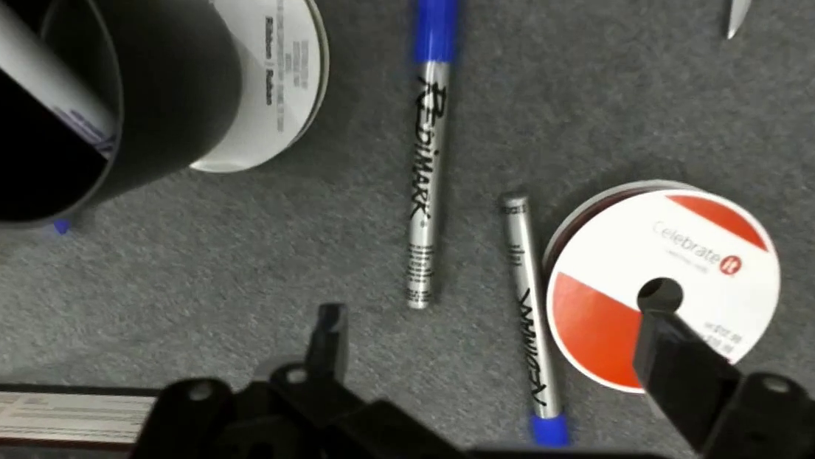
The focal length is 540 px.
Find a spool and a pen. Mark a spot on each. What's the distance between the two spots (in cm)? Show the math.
Spool: at (285, 81), depth ≈ 23.5 cm
Pen: at (28, 74), depth ≈ 16.3 cm
Difference in the image plane ≈ 6.6 cm
Depth difference = 23.5 − 16.3 = 7.2 cm
Straight-line distance = √(difference in the image plane² + depth difference²) = √(6.6² + 7.2²) = 9.8 cm
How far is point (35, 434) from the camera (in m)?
0.289
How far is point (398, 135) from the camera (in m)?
0.262
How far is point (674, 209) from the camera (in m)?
0.239
